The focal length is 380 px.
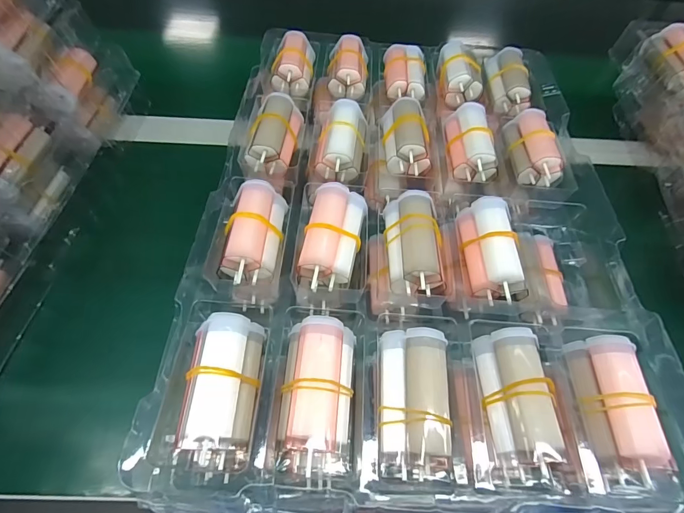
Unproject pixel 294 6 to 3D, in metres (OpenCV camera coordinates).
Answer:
(-0.194, -1.009, 1.530)

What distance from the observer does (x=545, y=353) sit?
0.770 feet

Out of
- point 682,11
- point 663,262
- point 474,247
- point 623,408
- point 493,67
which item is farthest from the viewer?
point 682,11

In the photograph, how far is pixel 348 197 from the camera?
0.252 meters

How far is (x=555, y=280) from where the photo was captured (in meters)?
0.269

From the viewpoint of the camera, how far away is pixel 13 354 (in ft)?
0.826

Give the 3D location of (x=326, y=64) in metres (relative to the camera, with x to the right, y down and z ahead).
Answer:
(-0.014, -0.185, 0.364)

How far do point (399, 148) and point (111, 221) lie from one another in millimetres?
265

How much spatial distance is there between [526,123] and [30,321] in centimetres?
40.5

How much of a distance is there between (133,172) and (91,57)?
101 mm

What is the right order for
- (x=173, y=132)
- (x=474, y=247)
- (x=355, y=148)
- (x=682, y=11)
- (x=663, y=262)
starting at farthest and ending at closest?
(x=682, y=11) > (x=173, y=132) > (x=663, y=262) > (x=355, y=148) > (x=474, y=247)

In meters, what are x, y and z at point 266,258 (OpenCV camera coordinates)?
(-0.047, 0.001, 0.236)

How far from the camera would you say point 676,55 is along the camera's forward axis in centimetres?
32.9

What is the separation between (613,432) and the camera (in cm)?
18.5

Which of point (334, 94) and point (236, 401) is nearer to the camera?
point (236, 401)

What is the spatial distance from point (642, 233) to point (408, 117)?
0.829 ft

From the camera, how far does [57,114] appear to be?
1.043ft

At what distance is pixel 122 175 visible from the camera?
0.359 meters

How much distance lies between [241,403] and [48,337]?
0.603 ft

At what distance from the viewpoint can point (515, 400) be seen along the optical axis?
0.615 feet

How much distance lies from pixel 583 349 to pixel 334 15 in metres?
1.715

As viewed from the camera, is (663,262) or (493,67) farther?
(493,67)

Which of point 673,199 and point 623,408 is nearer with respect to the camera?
point 623,408
